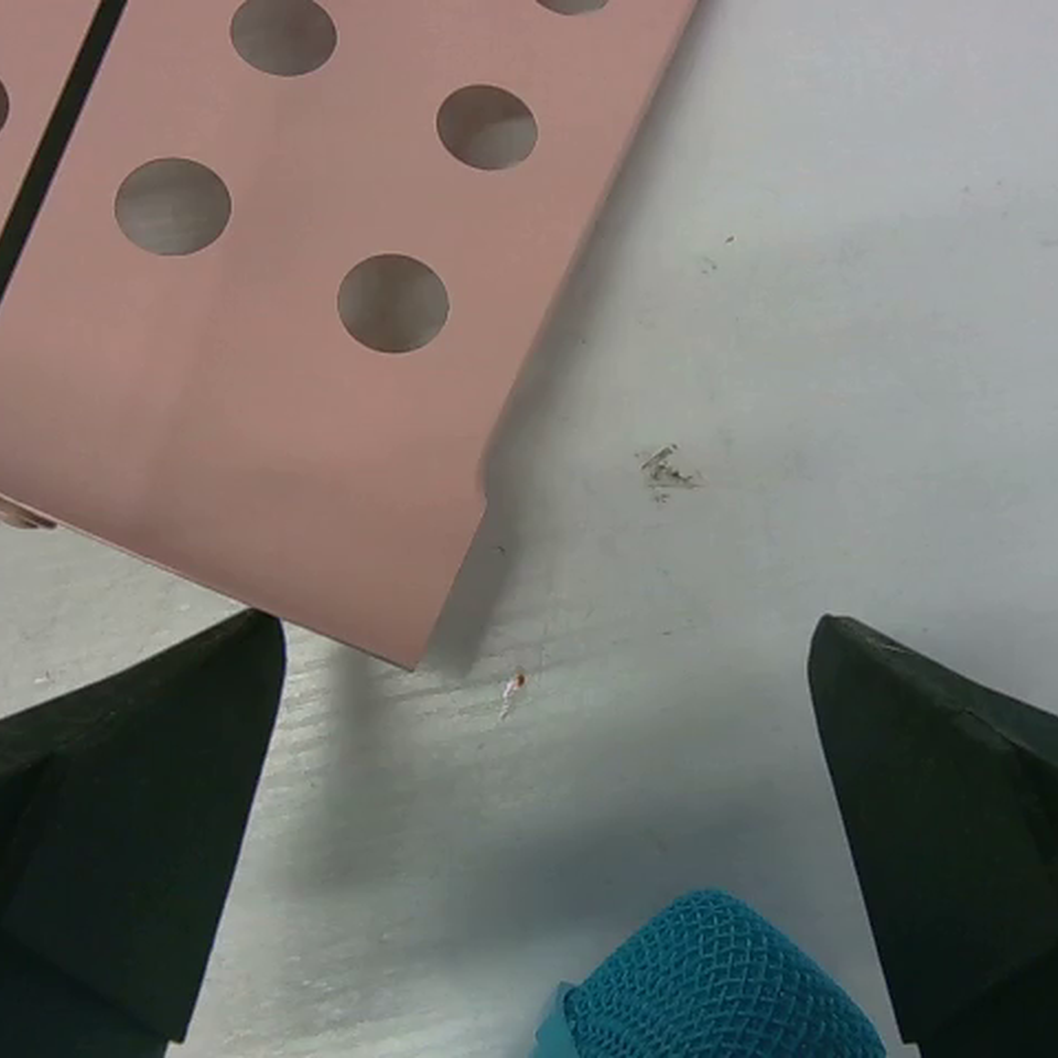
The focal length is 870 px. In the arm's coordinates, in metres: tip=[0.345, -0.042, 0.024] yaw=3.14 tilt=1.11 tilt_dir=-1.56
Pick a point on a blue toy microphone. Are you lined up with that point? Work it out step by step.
Blue toy microphone: at (708, 981)
Going straight down, the gripper lands at: (553, 650)
Offset right in the picture ≈ 0.024 m
Offset up in the picture ≈ -0.052 m
Picture right, in the arm's axes = (cos(yaw), sin(yaw)) = (cos(3.14), sin(3.14)) = (-1.000, 0.002)
Picture up, in the arm's axes = (-sin(yaw), cos(yaw)) = (-0.002, -1.000)
Move = offset right × picture right + offset up × picture up = 0.024 × (-1.000, 0.002) + (-0.052) × (-0.002, -1.000) = (-0.024, 0.052) m
New position = tip + move = (0.345, -0.042) + (-0.024, 0.052) = (0.321, 0.010) m
Distance to move = √((-0.024)² + 0.052²) = 0.057 m
Lined up (within 0.02 m)? 0.057 ≥ 0.02, so no
